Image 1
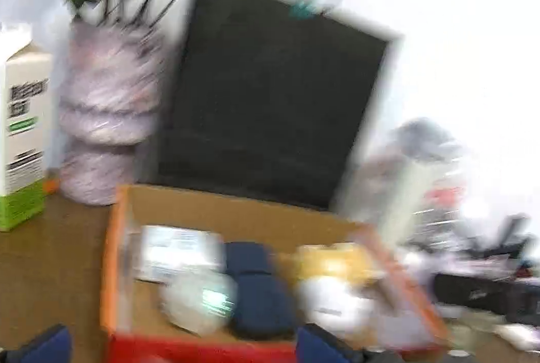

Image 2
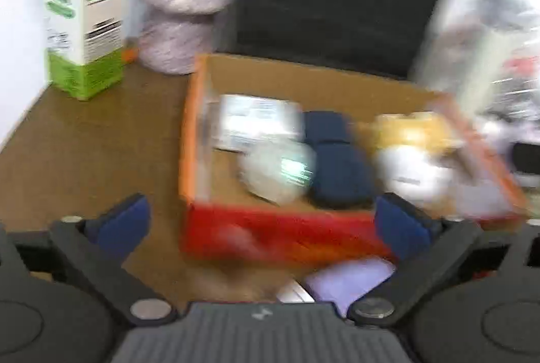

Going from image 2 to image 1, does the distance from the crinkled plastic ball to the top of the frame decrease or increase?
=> increase
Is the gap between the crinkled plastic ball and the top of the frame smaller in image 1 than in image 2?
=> no
